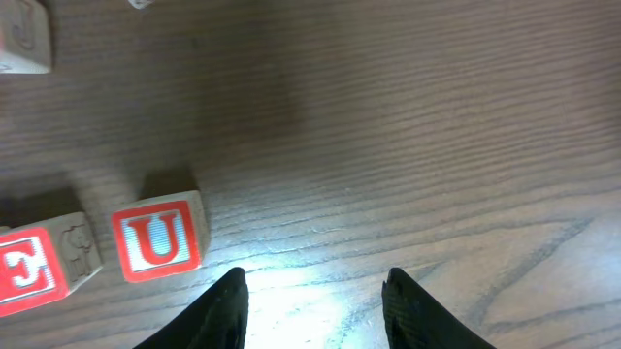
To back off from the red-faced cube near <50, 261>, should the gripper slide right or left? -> right
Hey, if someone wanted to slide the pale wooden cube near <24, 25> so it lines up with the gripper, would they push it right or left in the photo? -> right
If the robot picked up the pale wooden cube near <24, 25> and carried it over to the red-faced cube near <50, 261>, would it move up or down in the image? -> down
